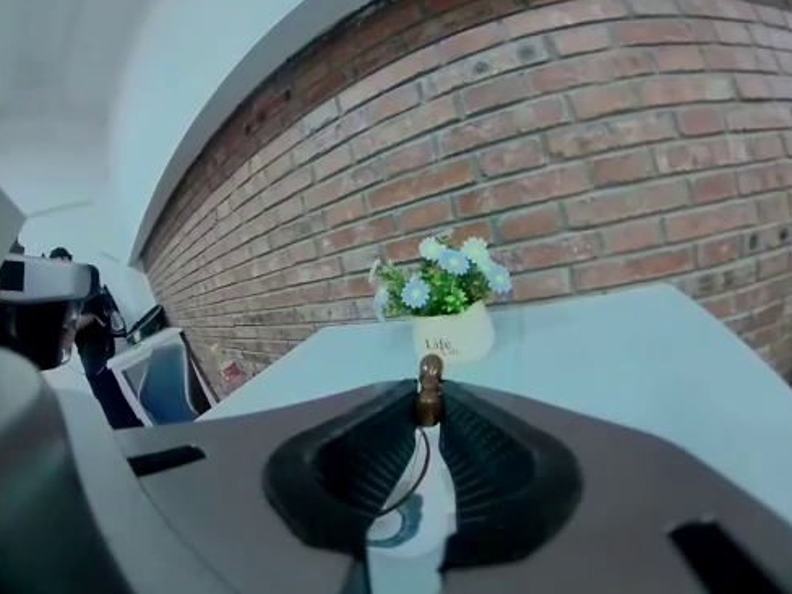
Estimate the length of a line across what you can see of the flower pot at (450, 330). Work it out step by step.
Actual span ≈ 11.9 cm
Edges: (414, 346), (493, 328)
Span in pixels = √((493 − 414)² + (346 − 328)²) = 81 px
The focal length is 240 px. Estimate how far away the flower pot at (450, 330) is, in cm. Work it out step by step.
Depth = focal length × actual span ÷ span in pixels = 240 × 11.9 ÷ 81 = 35.3 cm
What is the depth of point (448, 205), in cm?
44.7
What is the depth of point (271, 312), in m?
0.744
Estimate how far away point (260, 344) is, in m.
0.845
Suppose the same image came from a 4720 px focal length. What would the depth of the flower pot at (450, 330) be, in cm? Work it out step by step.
Depth = focal length × actual span ÷ span in pixels = 4720 × 11.9 ÷ 81 = 693.4 cm
